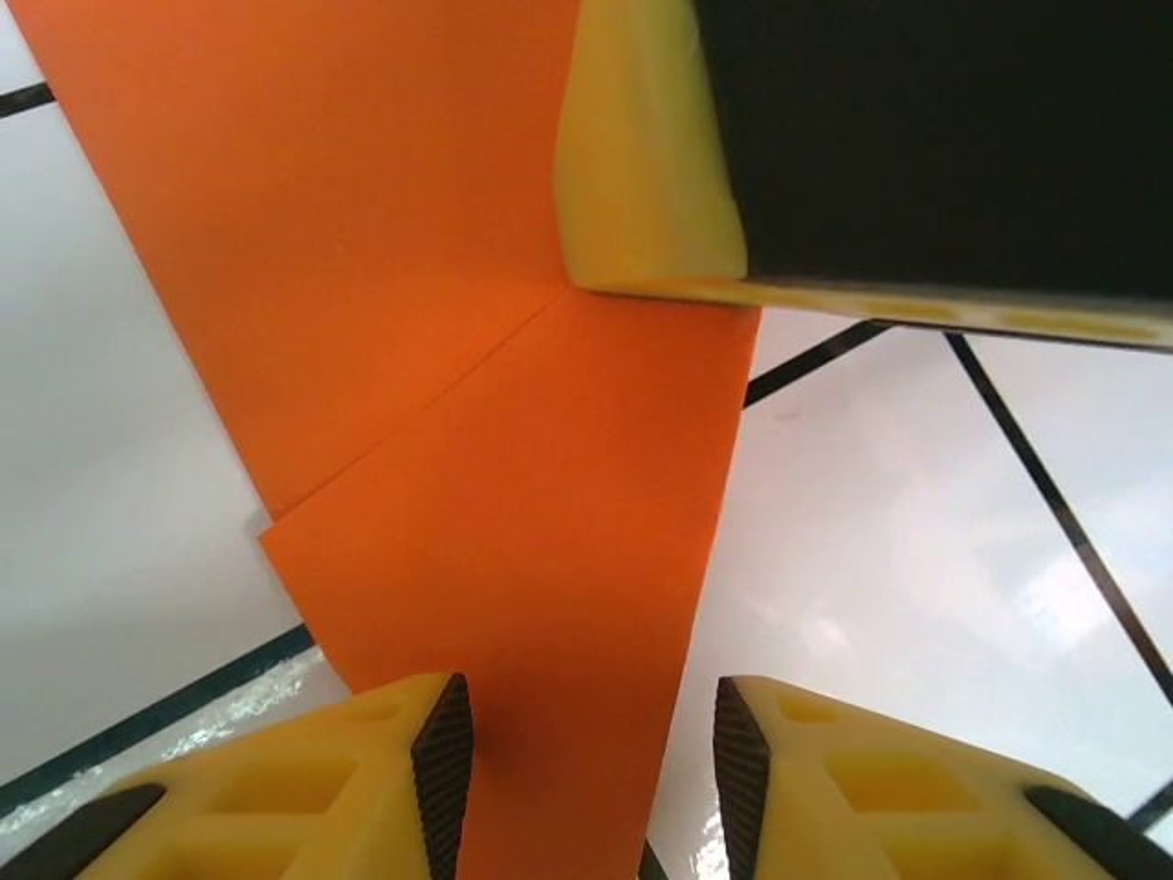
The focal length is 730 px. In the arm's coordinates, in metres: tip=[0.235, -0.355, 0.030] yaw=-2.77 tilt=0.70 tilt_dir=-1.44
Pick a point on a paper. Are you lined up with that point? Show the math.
Paper: pixel (460, 275)
Where the gripper would land, going straight down: (565, 689)
Gap right in the picture ≈ -0.019 m
Gap up in the picture ≈ 0.069 m
Picture right, in the arm's axes = (cos(yaw), sin(yaw)) = (cos(-2.77), sin(-2.77)) = (-0.932, -0.363)
Picture up, in the arm's axes = (-sin(yaw), cos(yaw)) = (0.363, -0.932)
Move = gap right · picture right + gap up · picture up = -0.019 · (-0.932, -0.363) + 0.069 · (0.363, -0.932) = (0.043, -0.057) m
Goal = tip + move = (0.235, -0.355) + (0.043, -0.057) = (0.278, -0.412) m
Length of the move = √(0.043² + (-0.057)²) = 0.071 m
Lined up (within 0.02 m)? 0.071 ≥ 0.02, so no
